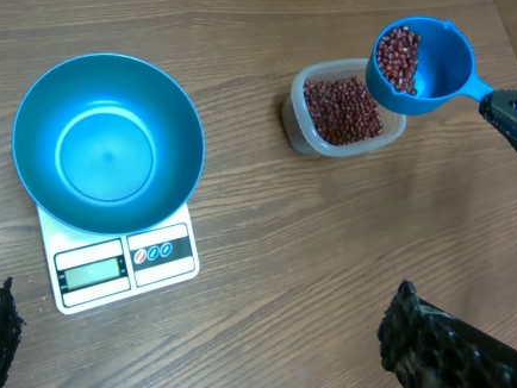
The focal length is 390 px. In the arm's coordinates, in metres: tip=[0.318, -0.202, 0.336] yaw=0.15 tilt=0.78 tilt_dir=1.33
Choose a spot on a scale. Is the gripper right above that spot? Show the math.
Scale: pixel (125, 270)
Where the gripper would land: (94, 281)
Gap right in the image ~ 0.031 m
Gap up in the image ~ 0.010 m
Image right, in the arm's axes = (cos(yaw), sin(yaw)) = (cos(0.15), sin(0.15)) = (0.989, 0.149)
Image up, in the arm's axes = (-sin(yaw), cos(yaw)) = (-0.149, 0.989)
Move = gap right * image right + gap up * image up = 0.031 * (0.989, 0.149) + 0.010 * (-0.149, 0.989) = (0.029, 0.015) m
Target = tip + move = (0.318, -0.202) + (0.029, 0.015) = (0.347, -0.187) m
Distance to move = sqrt(0.029**2 + 0.015**2) = 0.033 m
Lined up (within 0.02 m)? 0.033 >= 0.02, so no
